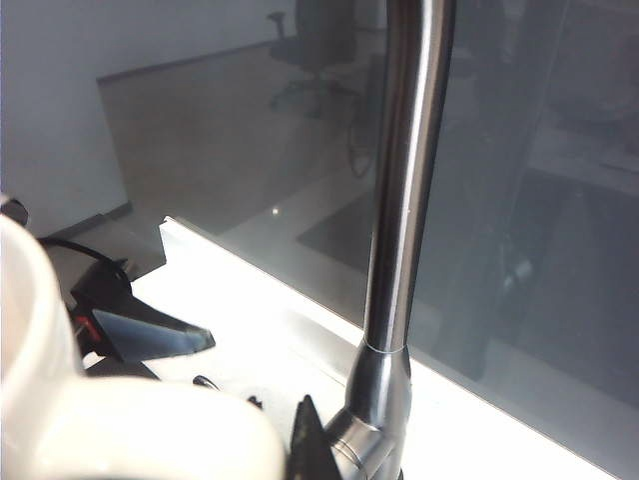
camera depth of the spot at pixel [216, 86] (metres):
0.361
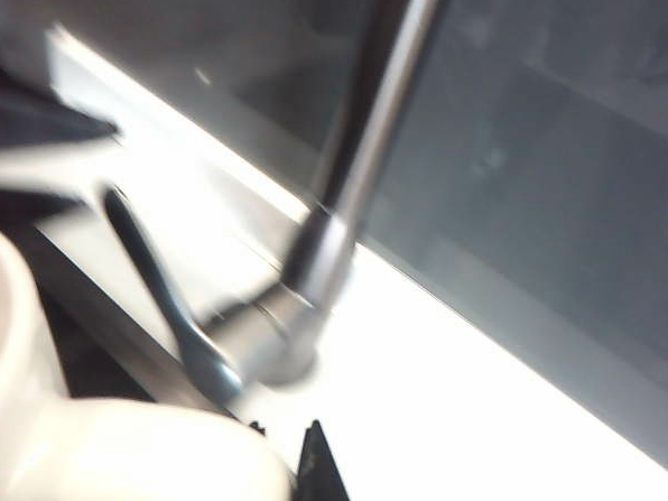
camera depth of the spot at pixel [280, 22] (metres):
0.288
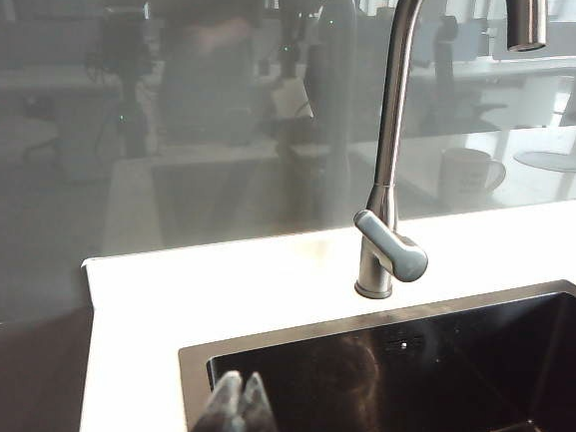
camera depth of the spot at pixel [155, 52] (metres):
0.459
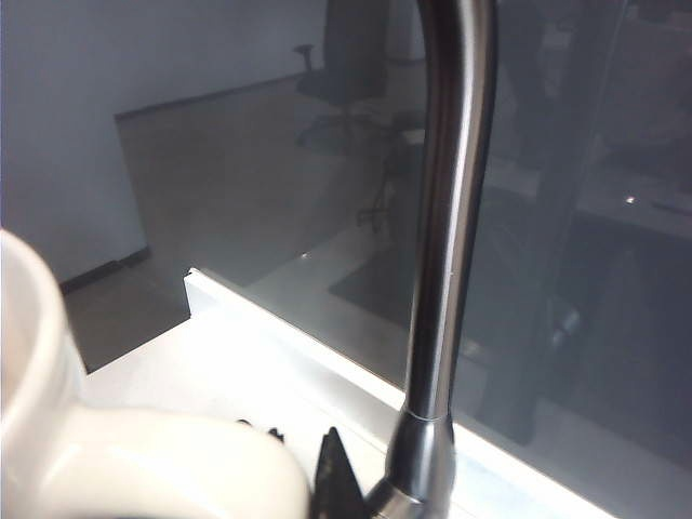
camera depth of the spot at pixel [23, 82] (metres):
0.623
